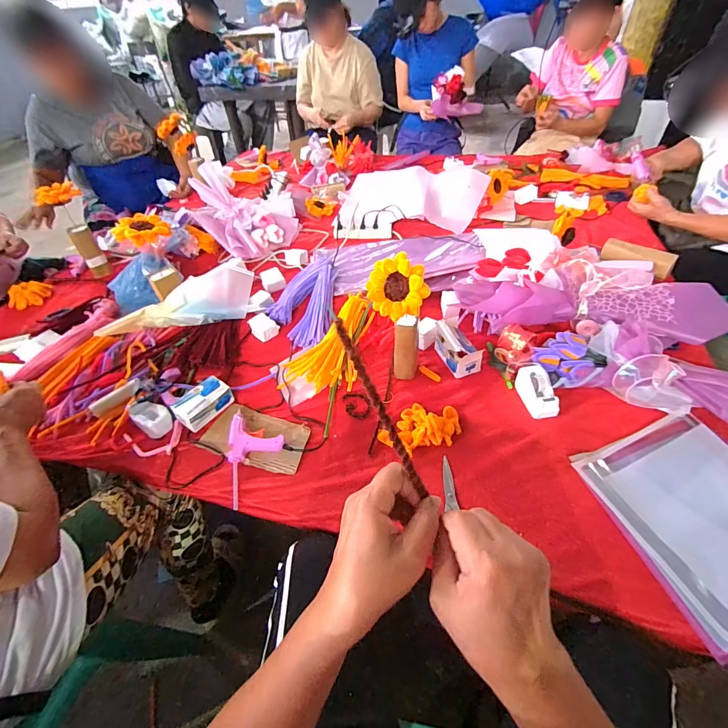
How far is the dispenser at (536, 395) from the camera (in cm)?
73.2
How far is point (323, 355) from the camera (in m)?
0.85
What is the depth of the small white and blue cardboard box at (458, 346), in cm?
80.7
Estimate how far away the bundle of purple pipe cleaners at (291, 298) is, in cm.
99.4
